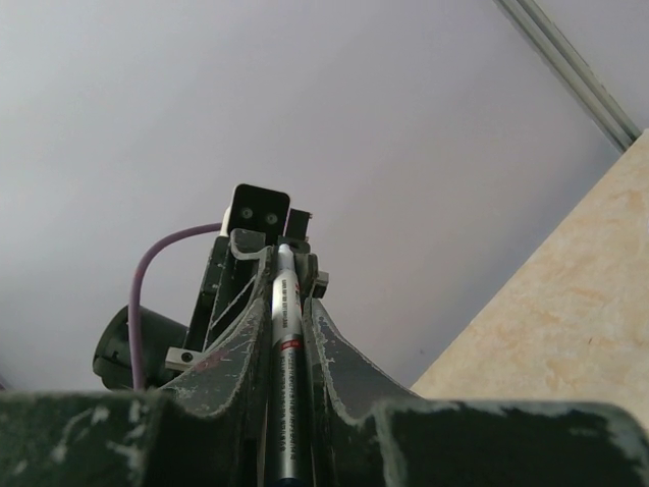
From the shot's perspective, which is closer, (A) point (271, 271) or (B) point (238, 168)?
(A) point (271, 271)

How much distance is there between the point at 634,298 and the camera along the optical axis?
52.1cm

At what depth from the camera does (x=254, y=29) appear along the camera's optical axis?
666mm

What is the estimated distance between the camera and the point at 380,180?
72.7cm

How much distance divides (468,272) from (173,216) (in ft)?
1.637

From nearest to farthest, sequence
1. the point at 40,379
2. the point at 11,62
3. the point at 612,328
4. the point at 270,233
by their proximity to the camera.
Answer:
the point at 270,233
the point at 612,328
the point at 11,62
the point at 40,379

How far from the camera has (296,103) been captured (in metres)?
0.691

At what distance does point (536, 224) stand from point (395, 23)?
16.32 inches

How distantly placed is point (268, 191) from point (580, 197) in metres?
0.686

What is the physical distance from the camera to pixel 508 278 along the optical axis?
30.89 inches

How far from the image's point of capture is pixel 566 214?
2.600 ft

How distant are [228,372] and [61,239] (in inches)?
26.69

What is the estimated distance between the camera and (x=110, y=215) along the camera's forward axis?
654mm

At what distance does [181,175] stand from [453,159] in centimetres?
44.3

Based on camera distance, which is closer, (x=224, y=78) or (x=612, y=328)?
(x=612, y=328)

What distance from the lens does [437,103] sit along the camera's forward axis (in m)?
0.732

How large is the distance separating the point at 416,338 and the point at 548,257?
0.247 meters

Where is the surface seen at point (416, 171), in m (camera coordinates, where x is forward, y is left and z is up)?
(0.737, -0.151, 0.118)

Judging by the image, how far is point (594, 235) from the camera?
25.63 inches

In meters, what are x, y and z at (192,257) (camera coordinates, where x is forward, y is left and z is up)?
(0.679, 0.207, -0.022)

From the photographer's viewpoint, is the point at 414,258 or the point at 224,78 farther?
the point at 414,258

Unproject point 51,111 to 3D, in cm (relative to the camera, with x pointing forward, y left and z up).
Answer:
(62.4, 40.1, 19.4)

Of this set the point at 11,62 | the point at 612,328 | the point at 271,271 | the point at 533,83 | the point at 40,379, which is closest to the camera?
the point at 271,271
